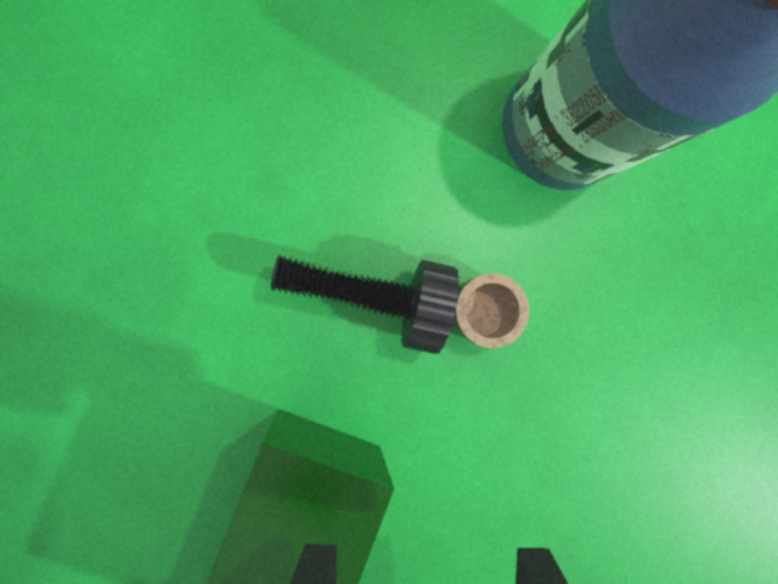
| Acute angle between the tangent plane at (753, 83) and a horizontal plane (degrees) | 58 |
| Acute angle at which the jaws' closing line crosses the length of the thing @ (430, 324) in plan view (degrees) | 12 |
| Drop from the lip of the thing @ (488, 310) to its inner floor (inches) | 0.6 |
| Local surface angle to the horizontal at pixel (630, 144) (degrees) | 90 |
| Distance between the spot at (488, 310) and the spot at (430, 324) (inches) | 1.8 |
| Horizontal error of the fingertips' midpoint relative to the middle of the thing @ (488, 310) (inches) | 3.4 |
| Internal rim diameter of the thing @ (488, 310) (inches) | 1.0 |
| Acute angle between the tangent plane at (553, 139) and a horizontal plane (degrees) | 90 |
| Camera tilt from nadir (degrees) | 6 |
